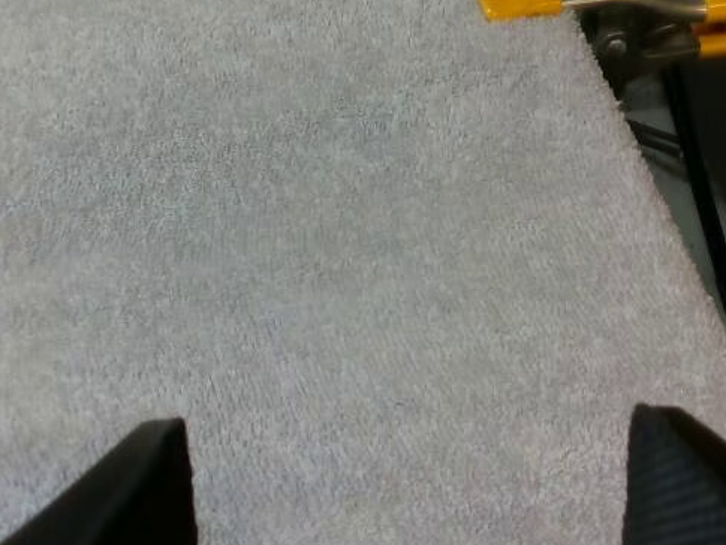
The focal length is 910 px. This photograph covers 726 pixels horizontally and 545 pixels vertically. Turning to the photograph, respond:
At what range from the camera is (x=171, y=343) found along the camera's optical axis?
0.291m

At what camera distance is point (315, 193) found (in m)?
0.319

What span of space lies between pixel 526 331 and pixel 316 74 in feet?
0.437

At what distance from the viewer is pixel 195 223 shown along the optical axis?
12.45 inches

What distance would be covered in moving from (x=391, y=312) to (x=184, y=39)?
5.99 inches

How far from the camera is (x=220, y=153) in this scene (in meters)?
0.331

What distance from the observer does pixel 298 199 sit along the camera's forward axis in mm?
318

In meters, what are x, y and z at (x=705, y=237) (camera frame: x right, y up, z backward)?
(0.337, 0.035, -0.906)

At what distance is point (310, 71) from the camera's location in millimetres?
352

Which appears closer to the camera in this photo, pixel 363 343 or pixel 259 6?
pixel 363 343

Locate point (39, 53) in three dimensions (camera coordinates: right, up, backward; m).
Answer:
(-0.130, 0.088, -0.368)

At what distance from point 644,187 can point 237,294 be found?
14.3cm

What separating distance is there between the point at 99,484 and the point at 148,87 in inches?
11.04

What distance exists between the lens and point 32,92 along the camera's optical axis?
356mm

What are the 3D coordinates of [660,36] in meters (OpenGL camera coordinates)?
(0.123, 0.098, -0.381)

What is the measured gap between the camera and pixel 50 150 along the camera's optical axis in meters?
0.339

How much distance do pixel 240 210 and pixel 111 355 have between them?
0.219 feet

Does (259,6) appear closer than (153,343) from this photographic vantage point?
No

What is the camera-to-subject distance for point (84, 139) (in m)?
0.340

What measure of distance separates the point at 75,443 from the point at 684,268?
19.8 cm
